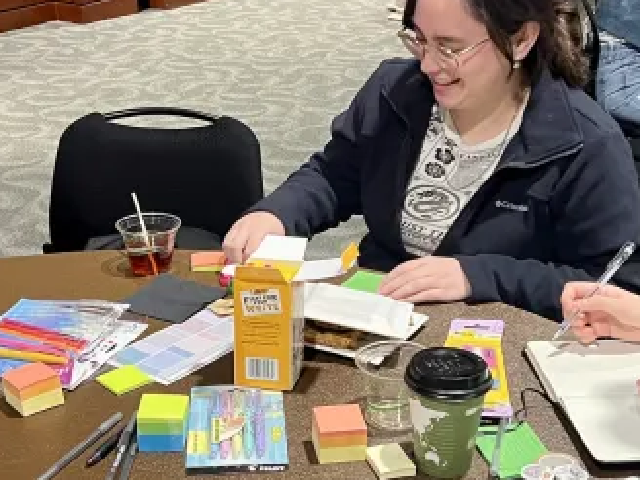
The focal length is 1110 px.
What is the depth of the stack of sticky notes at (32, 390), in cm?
151.4
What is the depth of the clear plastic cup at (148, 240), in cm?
196.5
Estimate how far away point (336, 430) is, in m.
1.392
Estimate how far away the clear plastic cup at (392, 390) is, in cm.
153.9
